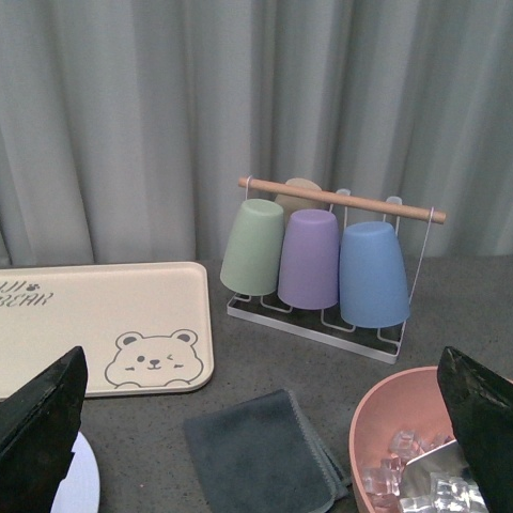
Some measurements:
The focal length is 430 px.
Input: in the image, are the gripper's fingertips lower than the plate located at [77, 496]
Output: No.
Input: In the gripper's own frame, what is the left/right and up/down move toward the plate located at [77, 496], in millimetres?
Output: 129 millimetres to the left, 282 millimetres down.
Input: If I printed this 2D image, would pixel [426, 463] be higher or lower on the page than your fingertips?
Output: Lower.
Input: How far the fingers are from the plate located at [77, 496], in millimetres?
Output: 338 millimetres.
